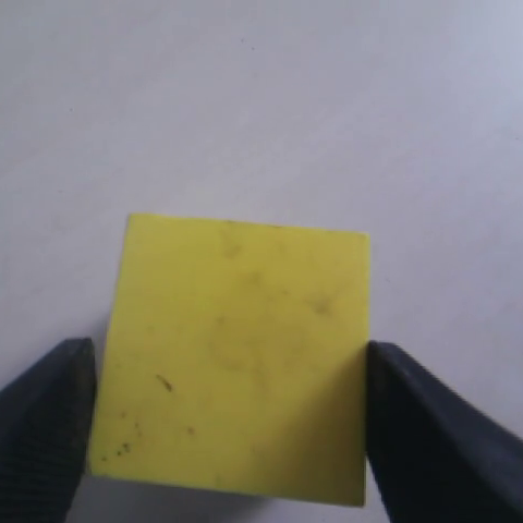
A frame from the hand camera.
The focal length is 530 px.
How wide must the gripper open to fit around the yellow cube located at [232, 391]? 5.6 cm
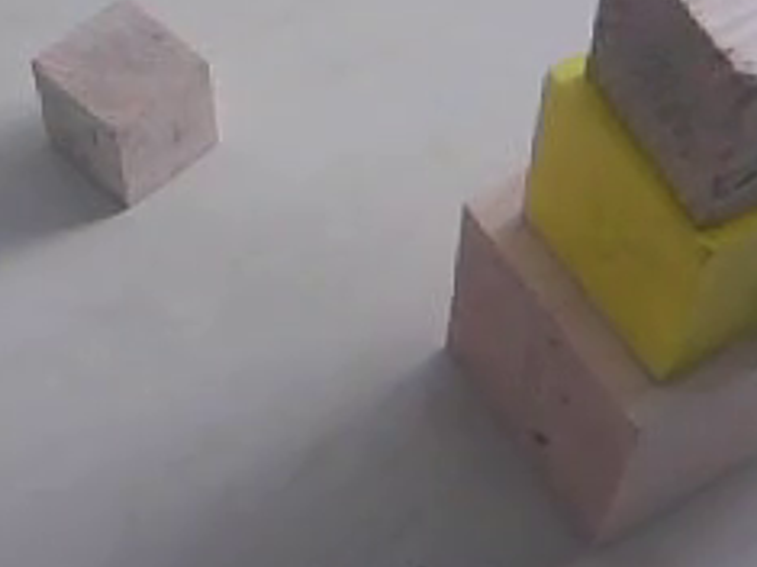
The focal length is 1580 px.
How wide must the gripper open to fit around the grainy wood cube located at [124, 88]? 5.4 cm
